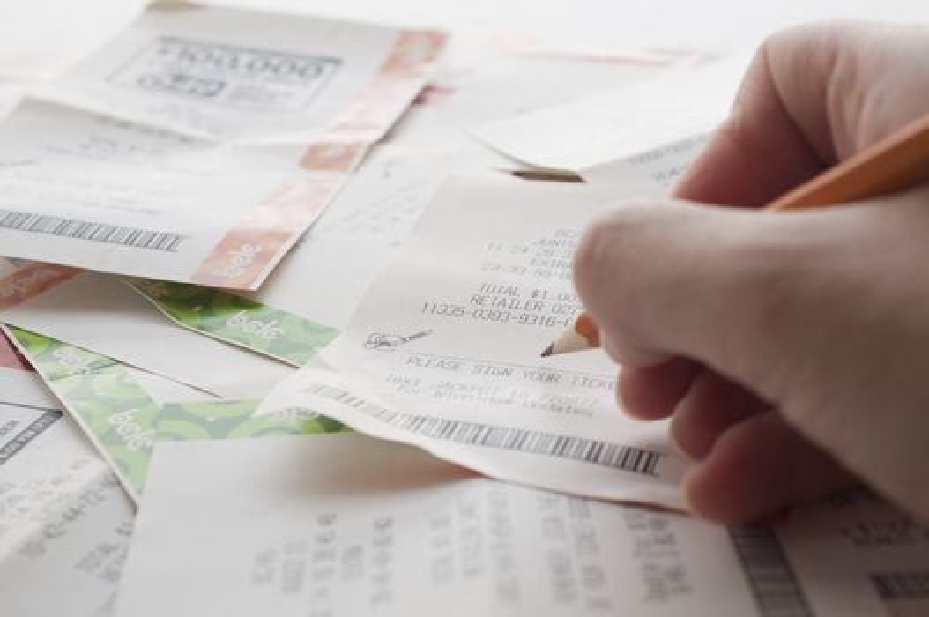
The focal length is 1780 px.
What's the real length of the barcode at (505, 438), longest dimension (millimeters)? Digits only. 65
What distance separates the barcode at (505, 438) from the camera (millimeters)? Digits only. 323
